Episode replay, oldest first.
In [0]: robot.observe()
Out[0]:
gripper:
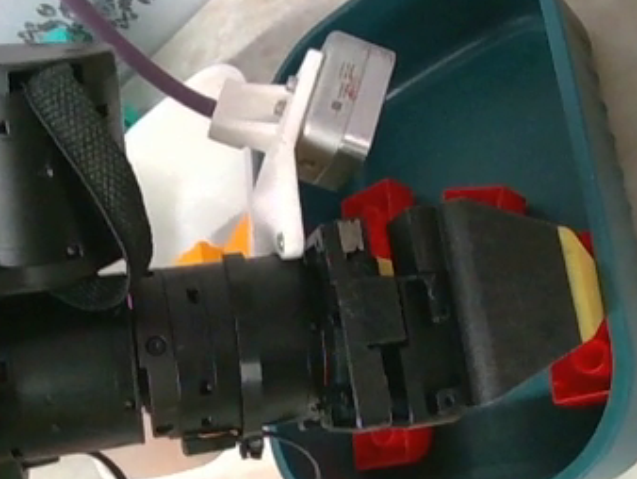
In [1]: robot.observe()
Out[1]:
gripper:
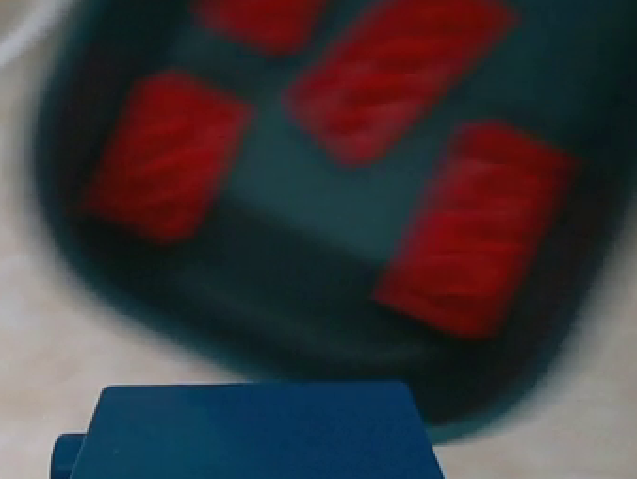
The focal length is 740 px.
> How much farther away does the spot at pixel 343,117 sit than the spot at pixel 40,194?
~5.1 centimetres
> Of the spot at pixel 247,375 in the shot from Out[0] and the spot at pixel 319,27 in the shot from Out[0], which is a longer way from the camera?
The spot at pixel 319,27 in the shot from Out[0]
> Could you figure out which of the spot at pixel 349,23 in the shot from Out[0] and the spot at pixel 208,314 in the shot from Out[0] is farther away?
The spot at pixel 349,23 in the shot from Out[0]
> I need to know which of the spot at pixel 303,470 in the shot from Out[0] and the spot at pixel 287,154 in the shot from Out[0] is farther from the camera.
The spot at pixel 303,470 in the shot from Out[0]
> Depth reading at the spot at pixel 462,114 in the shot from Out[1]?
~27.2 centimetres
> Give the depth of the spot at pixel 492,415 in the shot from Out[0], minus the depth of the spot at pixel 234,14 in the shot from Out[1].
8.0 centimetres
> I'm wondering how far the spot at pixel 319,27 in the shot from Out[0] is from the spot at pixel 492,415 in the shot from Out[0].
~20.8 centimetres
